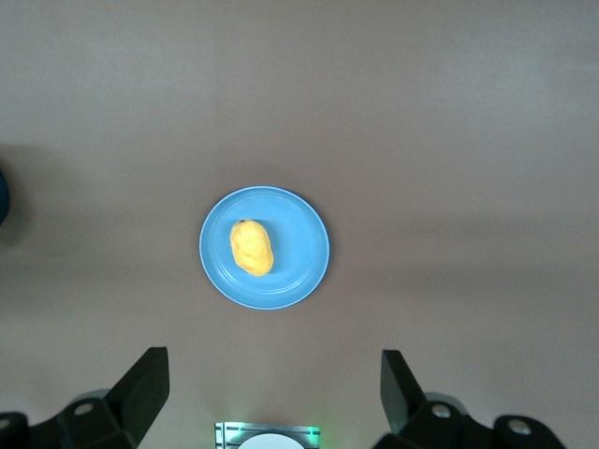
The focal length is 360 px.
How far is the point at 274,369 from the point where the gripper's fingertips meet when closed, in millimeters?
510

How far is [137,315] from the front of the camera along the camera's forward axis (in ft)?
2.021

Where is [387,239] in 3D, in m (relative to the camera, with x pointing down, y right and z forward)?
(0.022, 0.134, 0.564)

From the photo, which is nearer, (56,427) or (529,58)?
(56,427)

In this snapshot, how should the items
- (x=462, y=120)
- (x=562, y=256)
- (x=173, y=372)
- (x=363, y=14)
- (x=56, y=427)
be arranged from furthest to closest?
(x=173, y=372) → (x=562, y=256) → (x=462, y=120) → (x=363, y=14) → (x=56, y=427)

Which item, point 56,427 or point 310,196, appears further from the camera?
point 310,196

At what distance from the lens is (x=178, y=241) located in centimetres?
57.8

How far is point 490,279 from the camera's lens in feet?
1.889

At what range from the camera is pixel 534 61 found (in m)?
0.492

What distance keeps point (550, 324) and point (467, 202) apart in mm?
260

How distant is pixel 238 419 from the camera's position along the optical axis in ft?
2.187

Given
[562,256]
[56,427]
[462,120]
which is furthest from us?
[562,256]

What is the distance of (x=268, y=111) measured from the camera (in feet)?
1.709

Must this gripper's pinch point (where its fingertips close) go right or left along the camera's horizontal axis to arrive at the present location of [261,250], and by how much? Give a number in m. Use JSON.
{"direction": "left", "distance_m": 0.047}

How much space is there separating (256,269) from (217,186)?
0.141m

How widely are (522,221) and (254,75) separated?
45.6 centimetres

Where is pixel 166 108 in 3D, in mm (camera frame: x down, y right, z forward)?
(-171, -198, 525)

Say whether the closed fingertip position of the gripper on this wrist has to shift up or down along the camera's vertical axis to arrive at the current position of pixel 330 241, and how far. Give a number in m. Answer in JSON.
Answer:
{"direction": "up", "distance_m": 0.035}

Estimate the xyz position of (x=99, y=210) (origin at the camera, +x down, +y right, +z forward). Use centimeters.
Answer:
(-2.4, -32.0, 56.9)

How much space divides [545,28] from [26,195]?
2.613ft

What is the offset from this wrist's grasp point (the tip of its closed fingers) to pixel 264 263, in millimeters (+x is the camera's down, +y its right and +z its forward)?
(-5, -44, 364)

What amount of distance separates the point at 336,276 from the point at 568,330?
1.305 feet

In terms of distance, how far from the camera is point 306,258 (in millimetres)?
567

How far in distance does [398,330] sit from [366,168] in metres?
0.277

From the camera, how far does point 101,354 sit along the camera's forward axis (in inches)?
25.16

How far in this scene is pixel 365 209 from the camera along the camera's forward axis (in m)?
0.553
